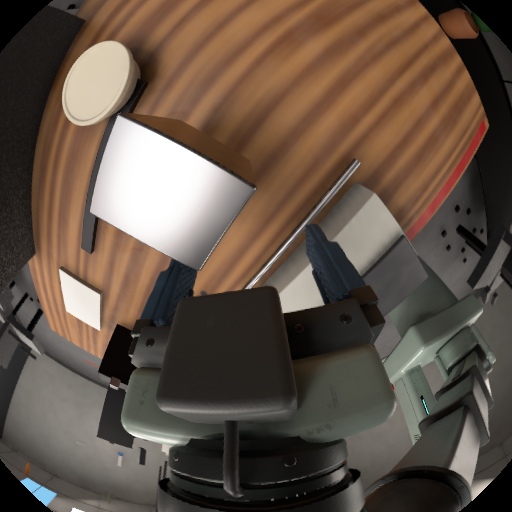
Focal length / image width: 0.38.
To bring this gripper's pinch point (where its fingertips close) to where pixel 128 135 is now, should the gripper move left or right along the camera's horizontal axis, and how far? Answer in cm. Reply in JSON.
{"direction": "left", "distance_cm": 5.2}

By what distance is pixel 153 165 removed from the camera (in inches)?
2.97

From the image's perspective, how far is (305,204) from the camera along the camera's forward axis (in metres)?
0.248

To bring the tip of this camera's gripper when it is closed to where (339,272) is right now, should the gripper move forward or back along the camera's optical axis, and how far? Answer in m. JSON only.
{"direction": "back", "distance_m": 0.060}

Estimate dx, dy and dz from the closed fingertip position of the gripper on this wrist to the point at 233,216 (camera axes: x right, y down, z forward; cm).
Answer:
(-0.4, -1.4, -6.4)

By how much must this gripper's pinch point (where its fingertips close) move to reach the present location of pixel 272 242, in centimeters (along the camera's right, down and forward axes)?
(3.0, -1.4, 12.1)

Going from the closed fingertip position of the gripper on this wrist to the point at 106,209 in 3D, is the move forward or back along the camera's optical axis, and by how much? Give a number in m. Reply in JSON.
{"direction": "back", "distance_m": 0.074}

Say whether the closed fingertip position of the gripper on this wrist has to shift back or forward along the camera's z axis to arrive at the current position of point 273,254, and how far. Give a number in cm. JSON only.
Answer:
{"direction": "forward", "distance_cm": 12.4}

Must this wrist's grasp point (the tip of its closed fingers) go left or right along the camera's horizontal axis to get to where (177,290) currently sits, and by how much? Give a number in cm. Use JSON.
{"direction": "left", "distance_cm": 4.5}

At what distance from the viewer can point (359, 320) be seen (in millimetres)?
63

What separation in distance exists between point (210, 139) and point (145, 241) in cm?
9.2

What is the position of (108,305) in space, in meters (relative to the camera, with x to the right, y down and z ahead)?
(-0.330, 0.111, 0.345)

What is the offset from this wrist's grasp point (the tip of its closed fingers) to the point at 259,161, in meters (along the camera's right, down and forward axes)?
(0.011, -0.106, 0.056)

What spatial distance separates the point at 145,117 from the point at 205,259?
0.288ft

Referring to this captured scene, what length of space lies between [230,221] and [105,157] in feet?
0.244

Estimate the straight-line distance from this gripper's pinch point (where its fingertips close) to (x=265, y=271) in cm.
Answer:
14.1

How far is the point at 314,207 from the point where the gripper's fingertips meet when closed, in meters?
0.132

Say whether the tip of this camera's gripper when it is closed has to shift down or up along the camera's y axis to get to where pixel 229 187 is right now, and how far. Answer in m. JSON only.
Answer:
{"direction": "up", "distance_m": 0.026}

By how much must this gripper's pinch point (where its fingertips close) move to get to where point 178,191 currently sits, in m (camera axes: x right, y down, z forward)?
(-0.030, -0.025, -0.074)

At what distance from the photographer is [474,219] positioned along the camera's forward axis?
109.2 cm
